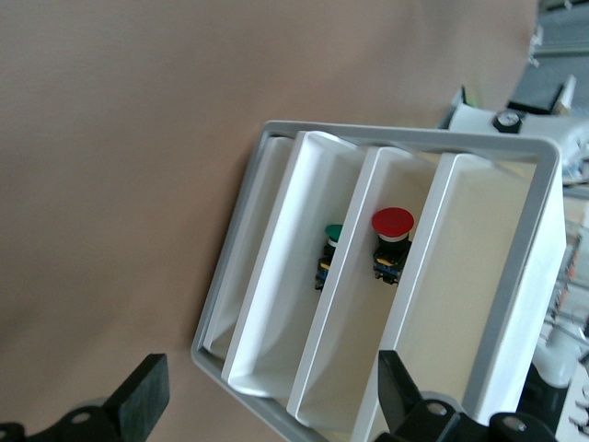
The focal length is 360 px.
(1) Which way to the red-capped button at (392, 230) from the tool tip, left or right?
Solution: right
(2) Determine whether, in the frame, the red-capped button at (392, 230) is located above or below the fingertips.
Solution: above
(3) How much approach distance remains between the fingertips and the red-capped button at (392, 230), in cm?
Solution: 16.5
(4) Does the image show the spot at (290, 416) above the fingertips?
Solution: no
